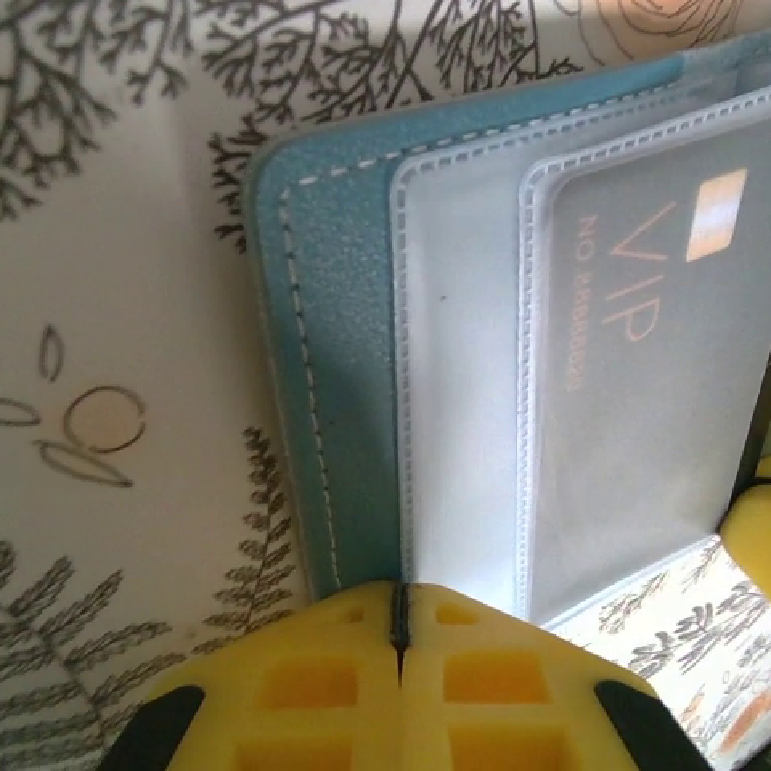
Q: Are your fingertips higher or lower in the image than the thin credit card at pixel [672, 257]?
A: lower
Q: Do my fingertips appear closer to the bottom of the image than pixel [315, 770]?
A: no
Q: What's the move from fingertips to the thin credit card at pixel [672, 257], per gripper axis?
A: right 1.4 inches, up 2.0 inches, forward 0.5 inches
